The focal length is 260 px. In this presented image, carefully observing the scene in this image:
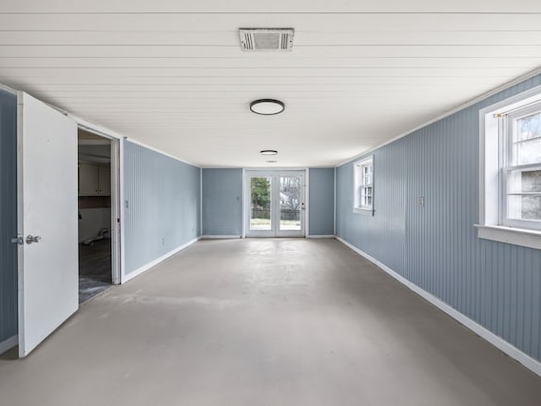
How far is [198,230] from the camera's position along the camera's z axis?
7.45 m

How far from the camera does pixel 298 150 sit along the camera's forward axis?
495 centimetres

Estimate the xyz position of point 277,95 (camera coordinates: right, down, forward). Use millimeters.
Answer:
(57, -929, 2251)

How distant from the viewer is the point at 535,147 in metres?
1.94

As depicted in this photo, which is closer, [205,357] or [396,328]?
[205,357]

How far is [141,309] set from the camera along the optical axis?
2824 millimetres

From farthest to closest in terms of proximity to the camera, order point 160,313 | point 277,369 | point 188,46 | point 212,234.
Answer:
1. point 212,234
2. point 160,313
3. point 277,369
4. point 188,46

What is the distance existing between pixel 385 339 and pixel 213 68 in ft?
8.23

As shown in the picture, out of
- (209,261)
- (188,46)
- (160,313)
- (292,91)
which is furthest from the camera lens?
(209,261)

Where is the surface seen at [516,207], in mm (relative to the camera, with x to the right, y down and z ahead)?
(2018, 38, 2124)

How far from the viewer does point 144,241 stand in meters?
4.33

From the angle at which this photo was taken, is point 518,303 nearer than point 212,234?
Yes

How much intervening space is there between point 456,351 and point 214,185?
6647mm

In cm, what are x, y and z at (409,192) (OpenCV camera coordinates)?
(188, -14, 351)

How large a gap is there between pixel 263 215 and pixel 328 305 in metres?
5.08

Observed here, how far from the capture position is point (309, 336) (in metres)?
2.25

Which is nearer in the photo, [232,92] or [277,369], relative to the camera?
[277,369]

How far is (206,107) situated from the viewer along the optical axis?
256 cm

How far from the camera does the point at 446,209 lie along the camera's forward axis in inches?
108

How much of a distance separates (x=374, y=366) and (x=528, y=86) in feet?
7.56

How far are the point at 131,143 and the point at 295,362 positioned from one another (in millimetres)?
3748

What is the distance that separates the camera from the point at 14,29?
4.51 ft

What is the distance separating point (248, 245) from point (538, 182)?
5363 mm
